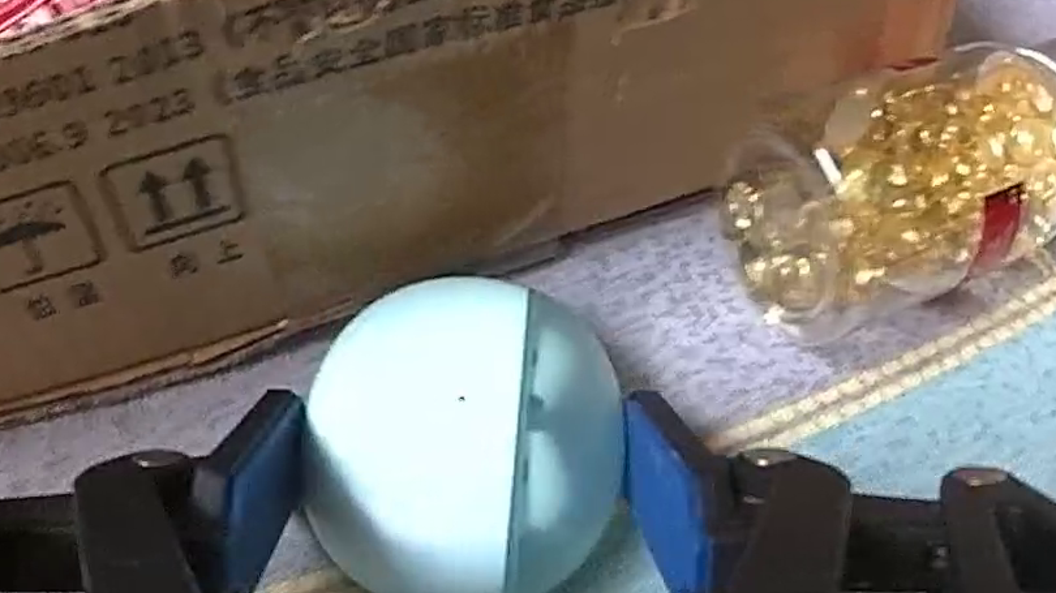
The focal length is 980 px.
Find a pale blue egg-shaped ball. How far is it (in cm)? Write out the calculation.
Location: (464, 404)
Opposite edges: (308, 445), (622, 445)
Apparent size = 622 - 308 = 314 px
Real size ≈ 4.6 cm
Distance = focal length * real size / apparent size = 980 * 4.6 / 314 = 14.4 cm
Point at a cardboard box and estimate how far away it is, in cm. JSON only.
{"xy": [167, 181], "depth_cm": 14.0}
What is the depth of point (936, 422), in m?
0.165
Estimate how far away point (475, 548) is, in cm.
12.5
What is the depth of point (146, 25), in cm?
12.1
